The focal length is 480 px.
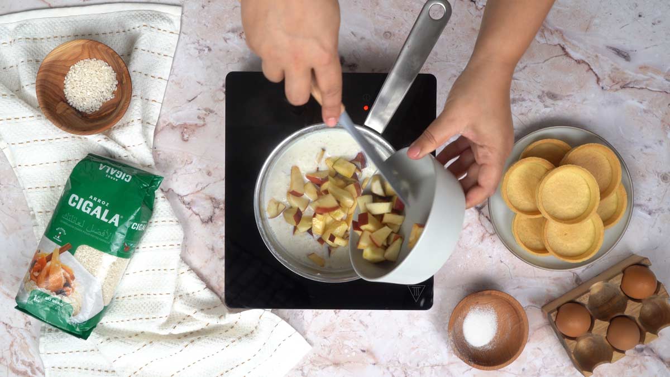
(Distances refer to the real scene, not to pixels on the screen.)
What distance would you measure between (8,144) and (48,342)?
46 cm

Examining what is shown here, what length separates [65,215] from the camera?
1002mm

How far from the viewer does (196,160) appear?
112 centimetres

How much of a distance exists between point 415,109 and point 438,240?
40cm

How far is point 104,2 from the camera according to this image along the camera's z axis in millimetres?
1122

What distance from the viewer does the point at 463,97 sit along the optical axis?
0.81 meters

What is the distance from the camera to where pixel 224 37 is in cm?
112

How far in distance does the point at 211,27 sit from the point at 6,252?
721mm

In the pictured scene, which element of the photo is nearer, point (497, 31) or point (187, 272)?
point (497, 31)

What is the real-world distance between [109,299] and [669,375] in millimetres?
1282

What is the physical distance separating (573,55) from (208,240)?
0.95 meters

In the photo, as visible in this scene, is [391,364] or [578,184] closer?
[578,184]

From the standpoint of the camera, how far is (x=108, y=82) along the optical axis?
3.43ft

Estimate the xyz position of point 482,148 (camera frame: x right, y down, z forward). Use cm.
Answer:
(26, -7, 84)

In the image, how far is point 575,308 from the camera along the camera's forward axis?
1031mm

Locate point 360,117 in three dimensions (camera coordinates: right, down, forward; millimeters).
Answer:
(54, -151, 1022)

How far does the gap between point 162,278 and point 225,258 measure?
178 mm

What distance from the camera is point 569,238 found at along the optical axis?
1.00 meters

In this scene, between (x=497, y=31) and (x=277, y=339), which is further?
(x=277, y=339)

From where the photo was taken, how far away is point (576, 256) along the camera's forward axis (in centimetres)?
100

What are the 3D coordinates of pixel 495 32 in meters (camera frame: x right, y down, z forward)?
(0.28, -0.27, 0.83)
